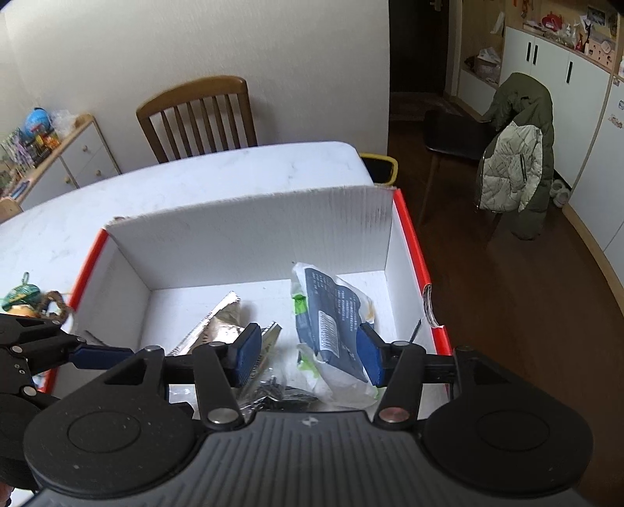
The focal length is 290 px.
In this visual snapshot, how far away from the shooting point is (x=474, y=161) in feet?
3.31

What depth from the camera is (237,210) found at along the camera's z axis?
0.774 feet

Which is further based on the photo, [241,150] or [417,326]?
[241,150]

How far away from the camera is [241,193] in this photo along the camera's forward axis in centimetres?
41.3

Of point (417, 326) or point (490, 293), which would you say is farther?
point (490, 293)

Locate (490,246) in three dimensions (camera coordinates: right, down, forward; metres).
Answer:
(0.891, -0.070, 1.238)

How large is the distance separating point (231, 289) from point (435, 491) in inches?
11.52

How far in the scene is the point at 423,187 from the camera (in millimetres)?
1575

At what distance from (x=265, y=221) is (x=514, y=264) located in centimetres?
137.1

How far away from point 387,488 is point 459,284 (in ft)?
4.19

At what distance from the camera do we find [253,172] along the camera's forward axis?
44.2 cm

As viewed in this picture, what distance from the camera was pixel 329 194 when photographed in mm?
227

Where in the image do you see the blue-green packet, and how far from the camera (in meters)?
[332,324], 0.205 meters

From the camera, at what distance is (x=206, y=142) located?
3.497ft

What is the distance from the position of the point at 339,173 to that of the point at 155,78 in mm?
996

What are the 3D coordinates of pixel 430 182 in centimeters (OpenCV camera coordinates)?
(52.0, -33.7, 114.9)

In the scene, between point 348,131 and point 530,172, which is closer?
point 530,172

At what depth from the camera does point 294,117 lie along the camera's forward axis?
43.32 inches
